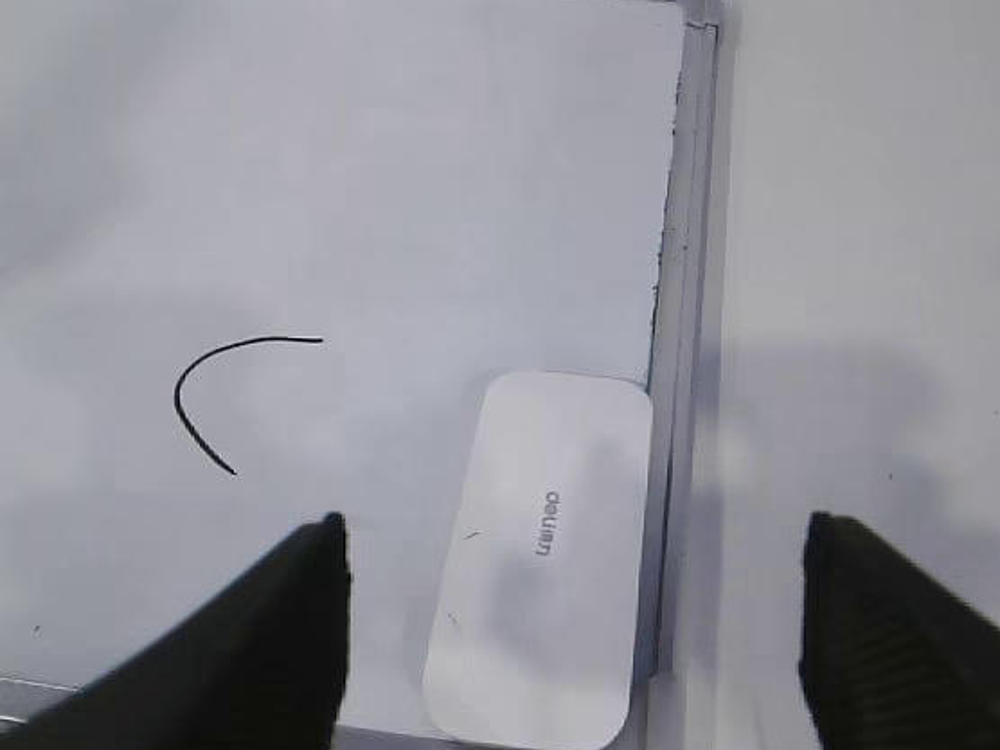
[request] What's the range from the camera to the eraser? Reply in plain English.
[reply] Close to 27.9 cm.
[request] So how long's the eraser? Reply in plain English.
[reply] Probably 13.1 cm.
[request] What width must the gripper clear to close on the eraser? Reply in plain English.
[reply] Just about 6.1 cm.
